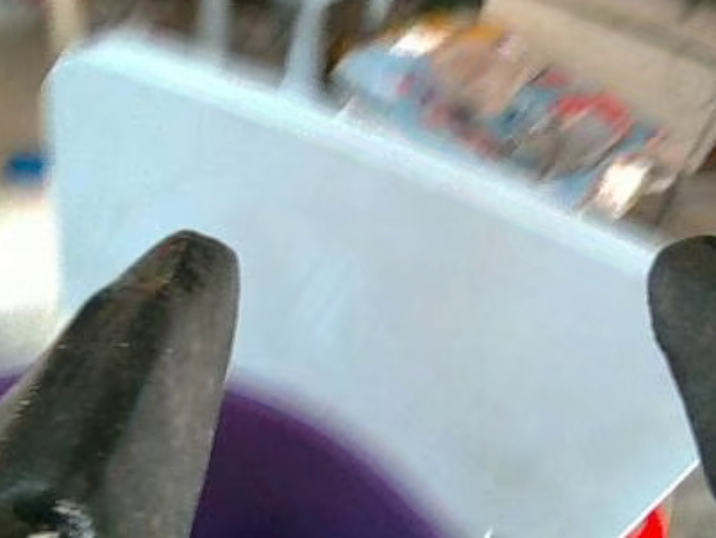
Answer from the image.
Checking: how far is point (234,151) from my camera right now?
It's 34.7 centimeters away.

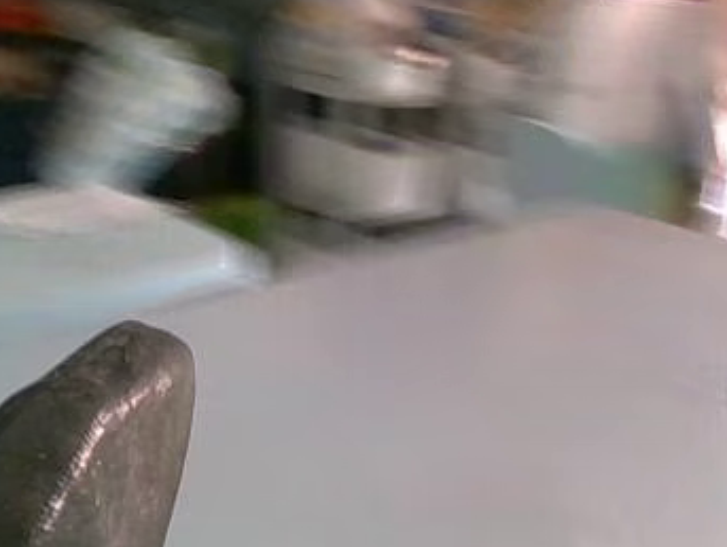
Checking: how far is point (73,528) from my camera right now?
It's 6.8 centimeters away.

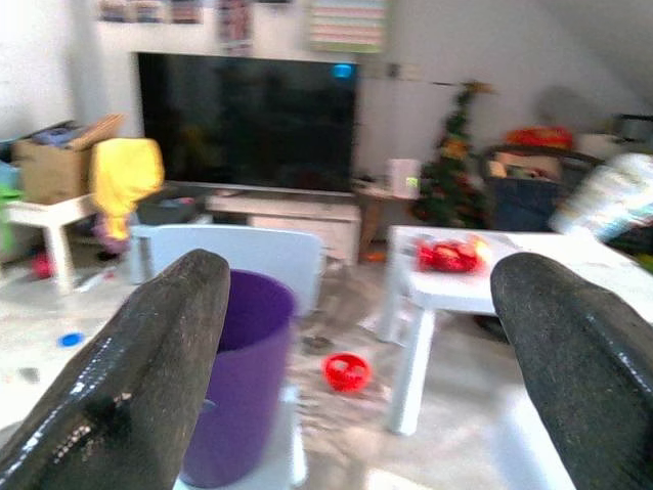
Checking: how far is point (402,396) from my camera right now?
It's 116.2 centimeters away.

